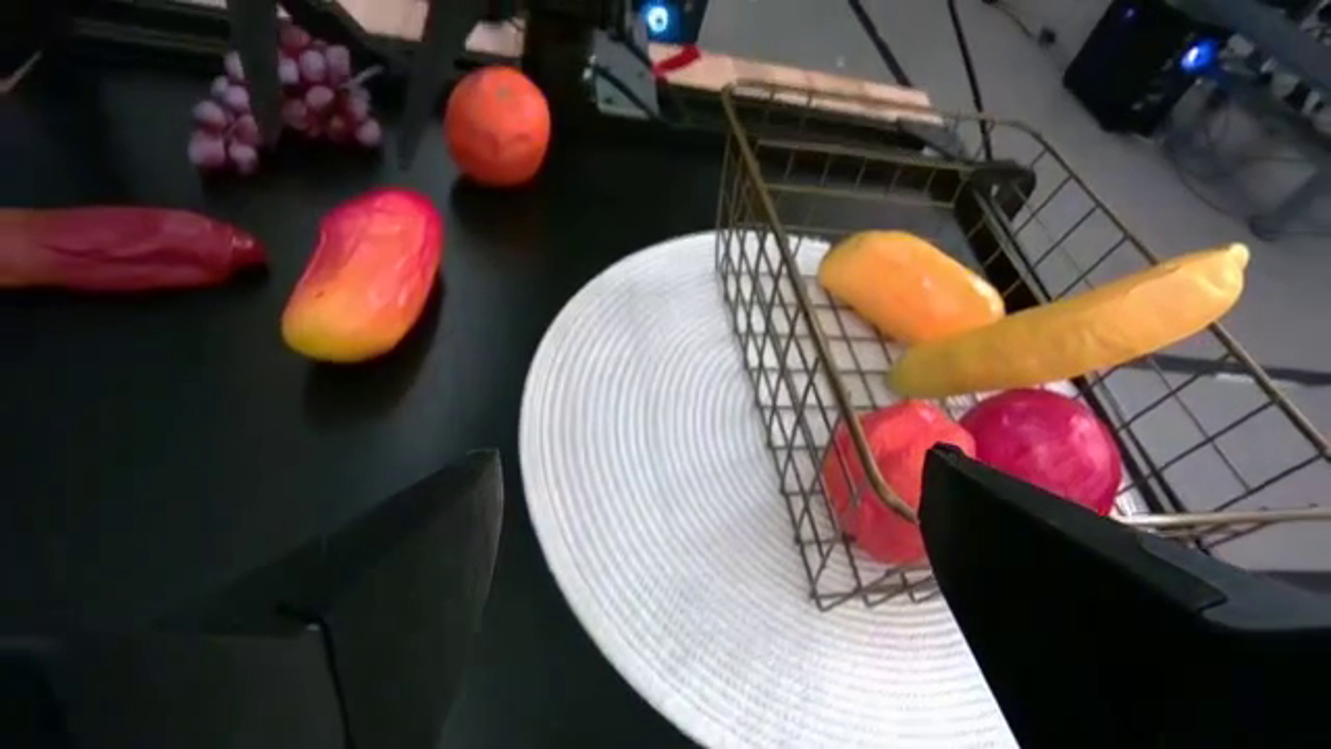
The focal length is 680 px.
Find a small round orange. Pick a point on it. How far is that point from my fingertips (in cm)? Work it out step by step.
Where the fingertips would meet: at (727, 483), depth: about 10.9 cm
Small round orange: at (496, 125), depth: about 42.8 cm
Forward = object depth - fingertip depth = 42.8 - 10.9 = 31.9 cm
Right of the fingertips: about -11.6 cm
Down from the fingertips: about -17.2 cm
Straight-line distance = sqrt(forward^2 + right^2 + down^2) = sqrt(31.9^2 + (-11.6)^2 + (-17.2)^2) = 38.1 cm
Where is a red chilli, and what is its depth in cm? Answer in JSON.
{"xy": [115, 246], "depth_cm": 33.8}
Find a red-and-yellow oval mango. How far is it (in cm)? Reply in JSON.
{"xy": [367, 271], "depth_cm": 33.7}
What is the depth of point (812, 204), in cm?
54.4
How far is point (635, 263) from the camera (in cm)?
44.8
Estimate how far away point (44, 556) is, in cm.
26.7
